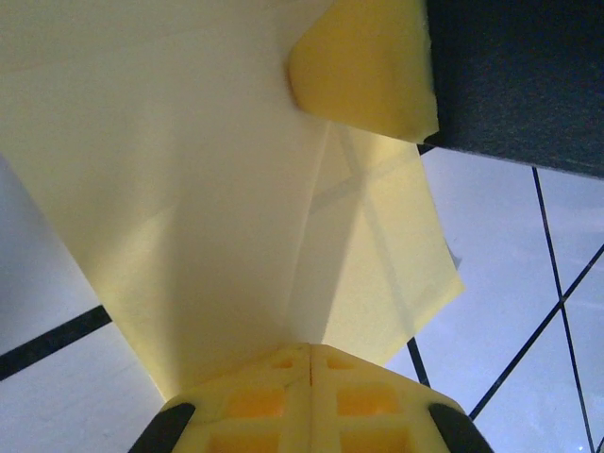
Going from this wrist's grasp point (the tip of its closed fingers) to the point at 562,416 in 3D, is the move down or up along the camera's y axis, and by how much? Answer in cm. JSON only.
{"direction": "down", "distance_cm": 5.8}

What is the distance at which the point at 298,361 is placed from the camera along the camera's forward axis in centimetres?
8.1

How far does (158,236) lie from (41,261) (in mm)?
20

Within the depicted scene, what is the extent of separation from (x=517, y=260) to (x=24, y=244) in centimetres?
16.8

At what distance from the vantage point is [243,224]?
0.09 m

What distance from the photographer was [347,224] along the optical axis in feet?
0.34

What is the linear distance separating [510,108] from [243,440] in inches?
2.71

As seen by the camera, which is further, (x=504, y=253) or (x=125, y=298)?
(x=504, y=253)

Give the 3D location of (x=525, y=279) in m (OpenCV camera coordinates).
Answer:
(0.097, 0.022, 0.160)

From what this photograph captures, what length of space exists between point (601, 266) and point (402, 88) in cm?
21.4

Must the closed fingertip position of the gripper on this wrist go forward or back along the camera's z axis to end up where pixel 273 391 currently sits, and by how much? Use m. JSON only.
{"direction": "back", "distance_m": 0.022}

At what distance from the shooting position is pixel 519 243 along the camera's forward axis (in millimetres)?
157

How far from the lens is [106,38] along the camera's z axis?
70 mm

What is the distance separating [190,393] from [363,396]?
0.03m

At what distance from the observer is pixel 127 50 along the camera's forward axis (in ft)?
0.24

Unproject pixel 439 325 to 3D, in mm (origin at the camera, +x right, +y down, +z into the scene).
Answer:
(48, 33, 127)

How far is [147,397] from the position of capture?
0.07 metres

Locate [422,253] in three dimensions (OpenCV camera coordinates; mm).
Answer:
(40, 8, 122)

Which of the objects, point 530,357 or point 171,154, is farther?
point 530,357

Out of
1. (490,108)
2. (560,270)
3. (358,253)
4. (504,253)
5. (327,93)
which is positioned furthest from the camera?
(560,270)

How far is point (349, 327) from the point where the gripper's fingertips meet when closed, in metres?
0.02

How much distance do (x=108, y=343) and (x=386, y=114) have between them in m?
0.07

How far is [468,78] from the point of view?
0.06m

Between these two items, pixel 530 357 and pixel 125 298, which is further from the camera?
pixel 530 357

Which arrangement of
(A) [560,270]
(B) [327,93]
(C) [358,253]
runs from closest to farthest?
(B) [327,93]
(C) [358,253]
(A) [560,270]

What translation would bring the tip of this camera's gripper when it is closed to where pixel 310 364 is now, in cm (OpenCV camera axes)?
(0.1, -0.5, -1.5)

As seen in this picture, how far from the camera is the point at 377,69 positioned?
0.07 meters
